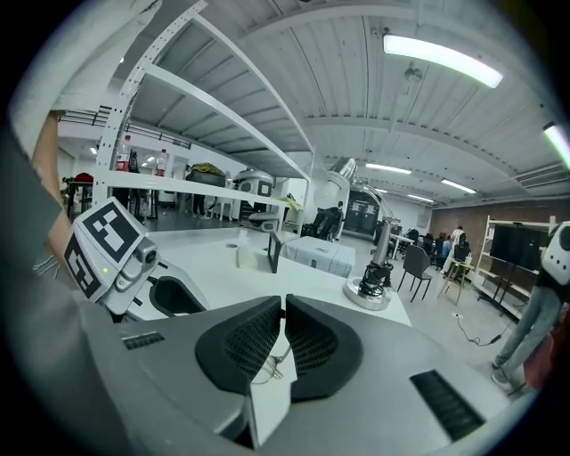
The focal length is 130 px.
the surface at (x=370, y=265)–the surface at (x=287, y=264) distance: 29.4cm
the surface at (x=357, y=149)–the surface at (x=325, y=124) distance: 147.3cm
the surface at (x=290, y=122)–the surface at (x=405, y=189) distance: 541.7cm
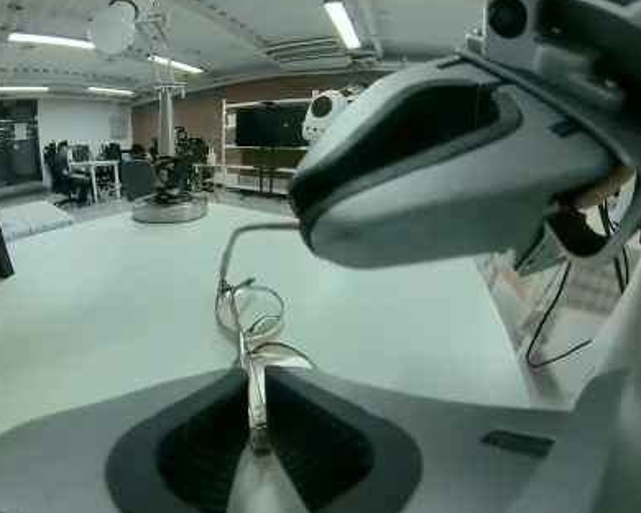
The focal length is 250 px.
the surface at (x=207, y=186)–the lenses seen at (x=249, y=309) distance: 395.7cm
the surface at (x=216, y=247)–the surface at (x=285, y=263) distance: 9.6cm
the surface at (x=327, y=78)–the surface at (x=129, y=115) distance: 401.0cm
